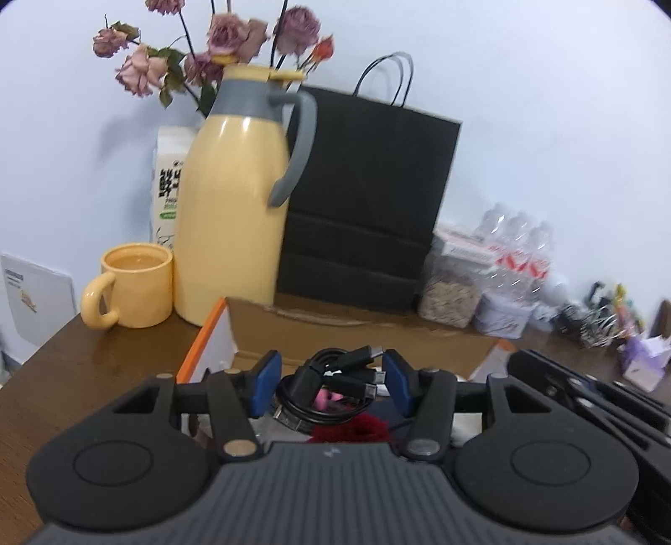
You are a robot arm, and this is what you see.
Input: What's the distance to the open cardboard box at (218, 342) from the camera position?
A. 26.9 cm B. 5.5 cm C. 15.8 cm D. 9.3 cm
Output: A.
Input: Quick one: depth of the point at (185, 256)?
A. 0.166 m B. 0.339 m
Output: B.
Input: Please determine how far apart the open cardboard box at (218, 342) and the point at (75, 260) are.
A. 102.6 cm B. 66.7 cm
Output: B.
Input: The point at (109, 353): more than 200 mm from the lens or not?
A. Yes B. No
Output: A.
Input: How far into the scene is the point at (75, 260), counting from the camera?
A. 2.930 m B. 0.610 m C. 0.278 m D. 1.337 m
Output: B.
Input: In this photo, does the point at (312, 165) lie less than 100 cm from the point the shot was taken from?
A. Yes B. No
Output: A.
